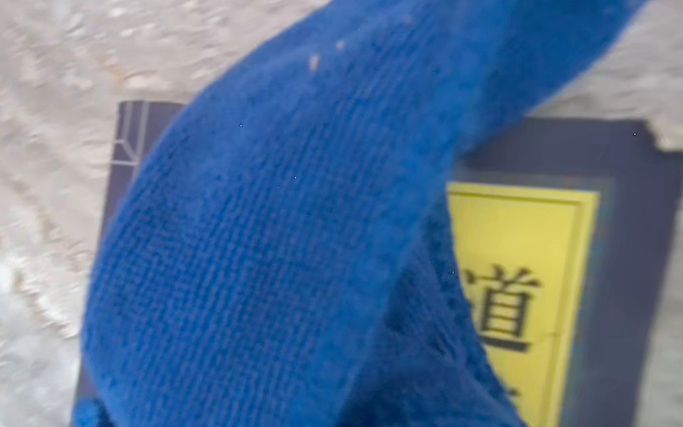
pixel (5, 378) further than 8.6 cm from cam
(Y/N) Y
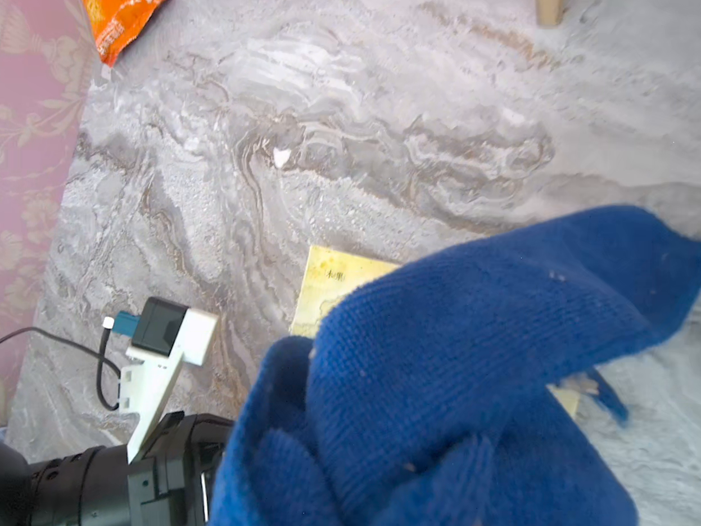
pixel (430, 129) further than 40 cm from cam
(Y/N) N
